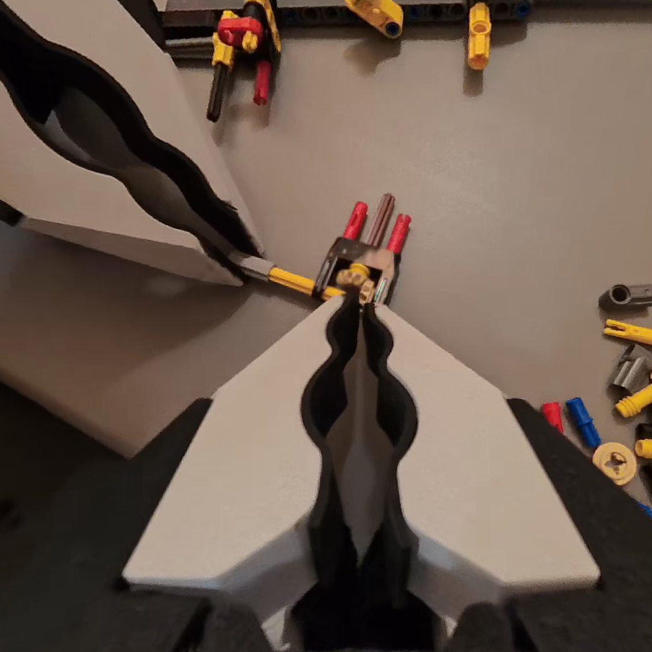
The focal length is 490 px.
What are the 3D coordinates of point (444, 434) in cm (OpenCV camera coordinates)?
(2.2, 2.0, 8.5)

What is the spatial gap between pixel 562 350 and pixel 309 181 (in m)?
0.109

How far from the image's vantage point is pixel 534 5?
0.193m

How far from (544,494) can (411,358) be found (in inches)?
1.65

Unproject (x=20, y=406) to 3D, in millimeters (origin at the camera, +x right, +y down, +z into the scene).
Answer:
(-100, 28, 171)

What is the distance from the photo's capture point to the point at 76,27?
0.447 ft

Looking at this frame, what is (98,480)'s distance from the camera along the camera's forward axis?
154 mm

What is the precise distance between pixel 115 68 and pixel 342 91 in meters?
0.086

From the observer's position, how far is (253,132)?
0.196 meters

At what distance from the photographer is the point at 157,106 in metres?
0.148

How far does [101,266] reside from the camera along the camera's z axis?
0.623 ft

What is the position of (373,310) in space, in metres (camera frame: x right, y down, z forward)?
(0.013, -0.004, 0.129)

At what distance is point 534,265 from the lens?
0.541 ft

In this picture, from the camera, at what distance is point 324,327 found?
11.9 cm

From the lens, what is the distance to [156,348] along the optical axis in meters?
0.178
